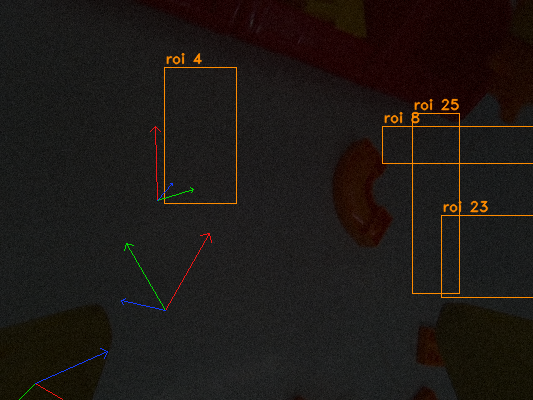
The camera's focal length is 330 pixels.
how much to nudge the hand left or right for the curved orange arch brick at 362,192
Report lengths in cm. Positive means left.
-7.5
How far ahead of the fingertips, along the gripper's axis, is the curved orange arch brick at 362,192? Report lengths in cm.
17.4
